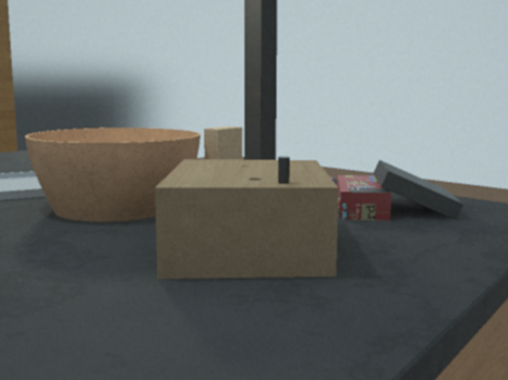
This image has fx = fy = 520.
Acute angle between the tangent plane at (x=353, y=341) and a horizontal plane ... 0 degrees
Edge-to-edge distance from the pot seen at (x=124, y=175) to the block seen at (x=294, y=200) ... 0.039 m
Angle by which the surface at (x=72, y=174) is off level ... 76 degrees
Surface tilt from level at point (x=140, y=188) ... 72 degrees
